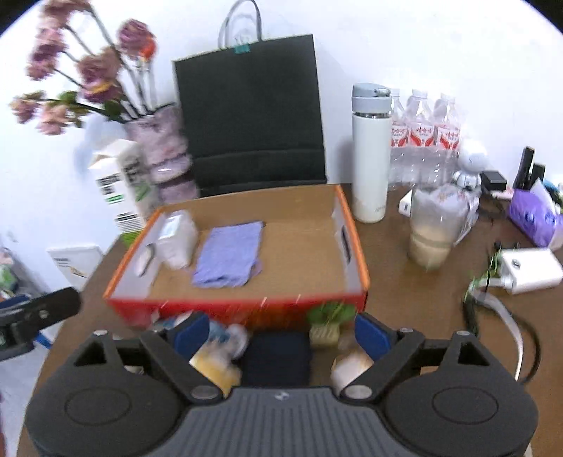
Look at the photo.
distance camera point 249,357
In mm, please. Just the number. 265
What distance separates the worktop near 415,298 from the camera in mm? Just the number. 312
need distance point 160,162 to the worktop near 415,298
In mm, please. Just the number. 495
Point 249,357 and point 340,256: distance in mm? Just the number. 202
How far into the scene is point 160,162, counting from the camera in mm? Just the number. 450
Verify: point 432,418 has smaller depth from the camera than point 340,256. Yes
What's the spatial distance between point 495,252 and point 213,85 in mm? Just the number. 540
